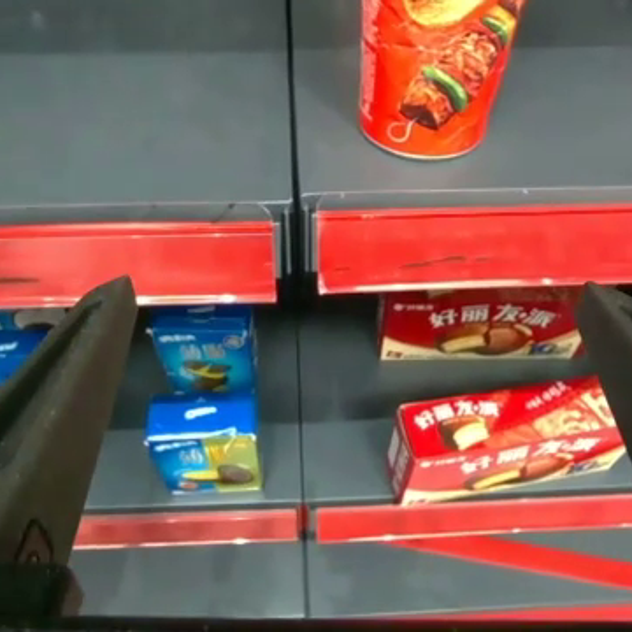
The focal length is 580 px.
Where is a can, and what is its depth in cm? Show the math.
Location: (436, 43)
Opposite edges: (362, 79), (499, 79)
Span in the image = 499 - 362 = 137 px
Real span ≈ 6.3 cm
Depth = focal length · real span / span in the image = 580 · 6.3 / 137 = 26.7 cm
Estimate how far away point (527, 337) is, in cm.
68.9
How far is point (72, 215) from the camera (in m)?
0.27
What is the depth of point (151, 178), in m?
0.28
